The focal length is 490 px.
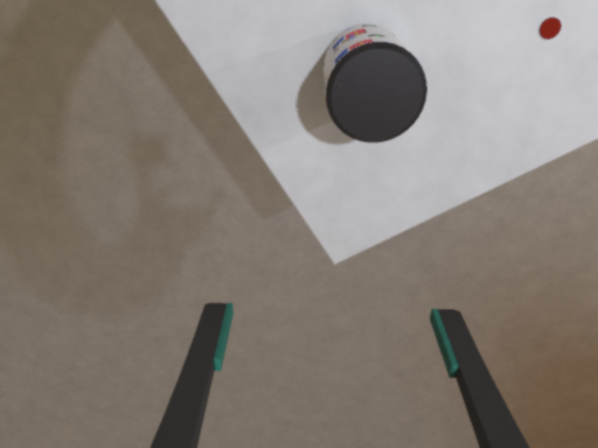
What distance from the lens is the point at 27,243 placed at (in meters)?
1.589

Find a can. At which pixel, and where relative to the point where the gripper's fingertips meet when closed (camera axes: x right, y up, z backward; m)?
(373, 84), offset (0.043, 0.127, -0.197)

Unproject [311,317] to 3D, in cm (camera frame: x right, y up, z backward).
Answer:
(4.3, -32.9, -170.3)

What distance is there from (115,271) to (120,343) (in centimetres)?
32.4

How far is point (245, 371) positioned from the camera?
183.9cm

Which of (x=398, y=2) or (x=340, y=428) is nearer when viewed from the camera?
(x=398, y=2)

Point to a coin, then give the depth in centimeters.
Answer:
[550, 28], 42.7 centimeters

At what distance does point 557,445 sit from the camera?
78.13 inches

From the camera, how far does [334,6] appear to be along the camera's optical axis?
16.77 inches

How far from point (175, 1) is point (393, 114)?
8.75 inches

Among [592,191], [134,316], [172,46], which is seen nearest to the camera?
[172,46]

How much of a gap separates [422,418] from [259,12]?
1.857 metres

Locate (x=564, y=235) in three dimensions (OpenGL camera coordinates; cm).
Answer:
(82.4, -3.4, -151.2)

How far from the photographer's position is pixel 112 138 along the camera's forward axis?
1.405 metres

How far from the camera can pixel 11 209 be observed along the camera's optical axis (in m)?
1.529

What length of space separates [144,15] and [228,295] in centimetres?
89.9

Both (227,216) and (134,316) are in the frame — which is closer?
(227,216)

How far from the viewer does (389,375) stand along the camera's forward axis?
5.985 ft

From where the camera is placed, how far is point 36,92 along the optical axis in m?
1.347
